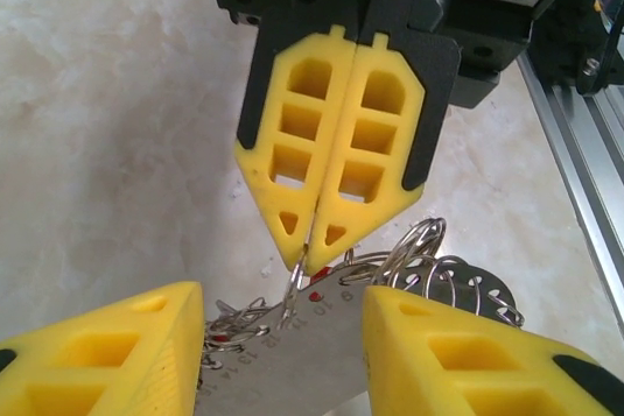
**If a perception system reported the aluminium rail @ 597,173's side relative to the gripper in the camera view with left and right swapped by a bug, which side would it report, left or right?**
left

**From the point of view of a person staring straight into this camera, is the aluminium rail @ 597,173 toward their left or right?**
left

